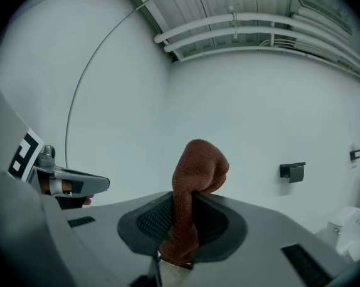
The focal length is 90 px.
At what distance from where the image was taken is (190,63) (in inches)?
41.41

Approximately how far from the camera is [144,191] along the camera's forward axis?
694mm

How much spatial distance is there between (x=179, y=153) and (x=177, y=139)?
0.126 meters

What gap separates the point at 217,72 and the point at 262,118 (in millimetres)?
687

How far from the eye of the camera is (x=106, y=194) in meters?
0.430

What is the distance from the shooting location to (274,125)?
1.743ft

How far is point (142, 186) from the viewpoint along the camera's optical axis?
69.1 centimetres

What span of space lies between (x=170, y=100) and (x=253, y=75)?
926 millimetres

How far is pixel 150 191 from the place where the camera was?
2.486 feet

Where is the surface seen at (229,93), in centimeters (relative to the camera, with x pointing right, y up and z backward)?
(44.6, 46.6, -74.6)

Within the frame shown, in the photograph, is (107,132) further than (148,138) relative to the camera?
No

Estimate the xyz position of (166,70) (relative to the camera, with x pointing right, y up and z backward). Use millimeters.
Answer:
(-193, 981, -1084)

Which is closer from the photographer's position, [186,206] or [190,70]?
[186,206]

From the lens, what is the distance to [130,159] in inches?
24.51

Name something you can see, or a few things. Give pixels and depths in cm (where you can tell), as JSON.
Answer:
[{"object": "paper holder", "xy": [292, 171]}, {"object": "back wall", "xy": [268, 112], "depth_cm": 56.8}]

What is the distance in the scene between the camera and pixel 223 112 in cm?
74.2

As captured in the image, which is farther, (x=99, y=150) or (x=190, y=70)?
(x=190, y=70)

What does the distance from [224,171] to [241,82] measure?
3.327ft
